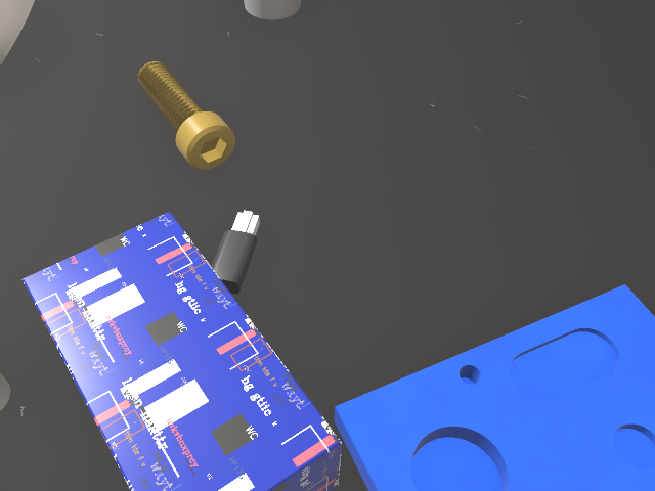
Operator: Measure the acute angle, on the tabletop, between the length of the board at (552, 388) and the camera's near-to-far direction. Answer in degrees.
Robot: 64
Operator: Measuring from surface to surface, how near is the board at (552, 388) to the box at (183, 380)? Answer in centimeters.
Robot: 1.1
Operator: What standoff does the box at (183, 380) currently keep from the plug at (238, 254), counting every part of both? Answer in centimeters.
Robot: 0.4
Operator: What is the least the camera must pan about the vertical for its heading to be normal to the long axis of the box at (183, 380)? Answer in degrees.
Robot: 55
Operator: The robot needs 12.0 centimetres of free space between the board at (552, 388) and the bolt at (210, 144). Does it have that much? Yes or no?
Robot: yes
